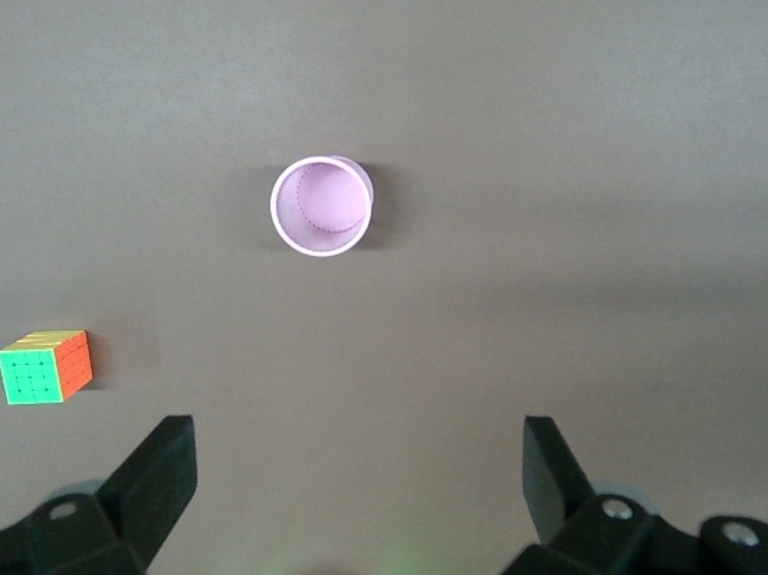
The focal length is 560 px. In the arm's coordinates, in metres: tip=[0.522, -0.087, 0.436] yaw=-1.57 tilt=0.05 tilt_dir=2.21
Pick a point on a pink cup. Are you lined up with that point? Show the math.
Pink cup: pixel (322, 196)
Spot straight below the gripper: (400, 252)
Offset right in the picture ≈ -0.080 m
Offset up in the picture ≈ 0.062 m
Picture right, in the arm's axes = (cos(yaw), sin(yaw)) = (cos(-1.57), sin(-1.57)) = (0.001, -1.000)
Picture up, in the arm's axes = (-sin(yaw), cos(yaw)) = (1.000, 0.001)
Move = offset right × picture right + offset up × picture up = -0.080 × (0.001, -1.000) + 0.062 × (1.000, 0.001) = (0.062, 0.080) m
New position = tip + move = (0.522, -0.087) + (0.062, 0.080) = (0.584, -0.007) m
Length of the move = √(0.062² + 0.080²) = 0.101 m
Lined up (within 0.02 m)? 0.101 ≥ 0.02, so no
